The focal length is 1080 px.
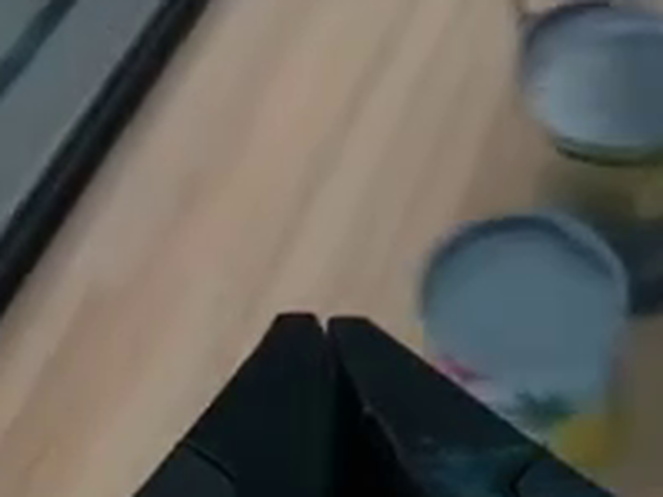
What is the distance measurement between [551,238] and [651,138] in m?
0.046

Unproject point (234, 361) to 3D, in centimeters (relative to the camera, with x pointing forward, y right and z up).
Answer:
(51.2, -4.7, -5.3)

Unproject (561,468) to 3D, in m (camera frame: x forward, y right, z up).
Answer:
(0.075, 0.015, -0.015)

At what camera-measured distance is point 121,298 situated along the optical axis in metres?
0.553

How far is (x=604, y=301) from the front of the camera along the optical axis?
34.3 centimetres

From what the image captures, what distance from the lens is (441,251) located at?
0.364m

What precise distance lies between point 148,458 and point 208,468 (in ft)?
1.413

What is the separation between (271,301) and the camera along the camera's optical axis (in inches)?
20.98

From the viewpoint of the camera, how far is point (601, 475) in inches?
16.56

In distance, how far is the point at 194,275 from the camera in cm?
55.4

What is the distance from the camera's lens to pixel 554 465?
0.247 feet

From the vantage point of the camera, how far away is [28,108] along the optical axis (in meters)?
2.131

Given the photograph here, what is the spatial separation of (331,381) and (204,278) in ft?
1.533

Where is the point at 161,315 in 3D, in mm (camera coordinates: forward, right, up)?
(539, -86, -33)

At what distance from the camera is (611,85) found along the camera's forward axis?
37.6cm

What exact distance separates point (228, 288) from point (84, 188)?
0.126 m

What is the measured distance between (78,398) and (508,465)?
465 millimetres
